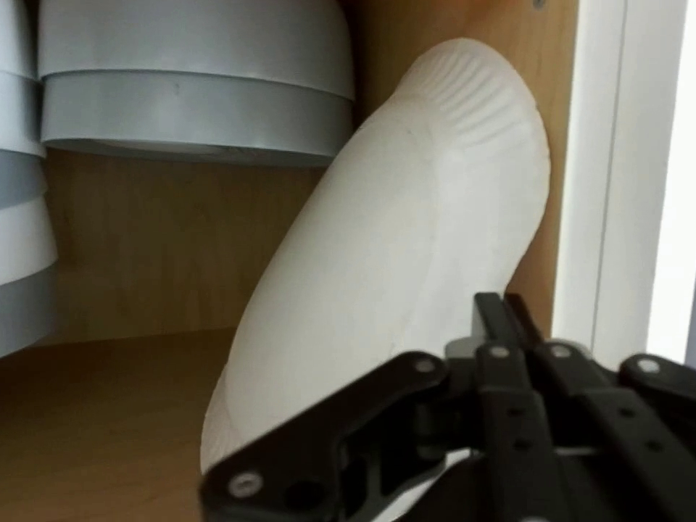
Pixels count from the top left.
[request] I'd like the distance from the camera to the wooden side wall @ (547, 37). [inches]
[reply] 6.5 inches
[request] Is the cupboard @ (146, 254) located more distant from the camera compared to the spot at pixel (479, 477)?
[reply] yes
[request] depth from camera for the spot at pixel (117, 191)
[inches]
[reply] 16.9 inches
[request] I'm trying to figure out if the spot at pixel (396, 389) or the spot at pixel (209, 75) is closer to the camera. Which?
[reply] the spot at pixel (396, 389)
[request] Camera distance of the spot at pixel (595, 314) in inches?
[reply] 6.6 inches
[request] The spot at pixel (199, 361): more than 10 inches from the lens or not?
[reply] yes
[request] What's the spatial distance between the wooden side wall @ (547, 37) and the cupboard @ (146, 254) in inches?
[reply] 14.5 inches
